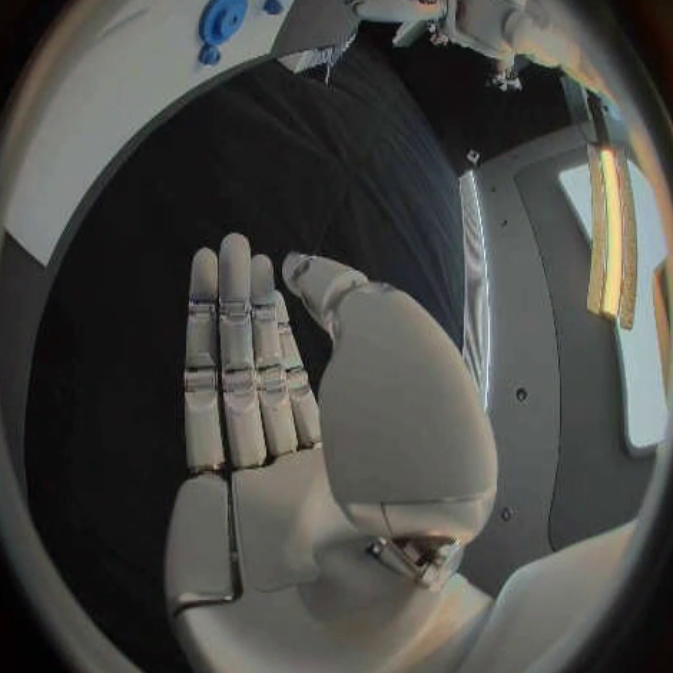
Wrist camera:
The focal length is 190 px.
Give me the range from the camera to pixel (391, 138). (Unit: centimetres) 95.5 cm
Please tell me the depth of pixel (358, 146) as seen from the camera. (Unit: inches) 30.4 in
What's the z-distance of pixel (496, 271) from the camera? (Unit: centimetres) 136.7 cm
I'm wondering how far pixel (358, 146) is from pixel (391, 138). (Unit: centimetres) 40.2 cm
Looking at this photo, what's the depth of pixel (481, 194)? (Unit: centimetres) 156.9 cm
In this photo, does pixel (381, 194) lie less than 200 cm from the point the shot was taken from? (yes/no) Yes
